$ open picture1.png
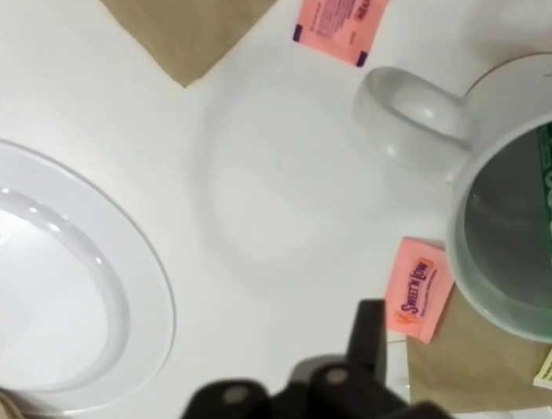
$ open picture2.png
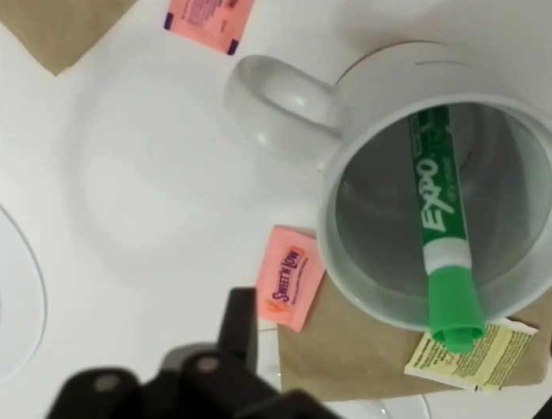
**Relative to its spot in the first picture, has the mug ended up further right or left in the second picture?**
left

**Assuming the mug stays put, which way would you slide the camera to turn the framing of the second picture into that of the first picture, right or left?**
left

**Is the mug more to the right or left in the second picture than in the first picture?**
left

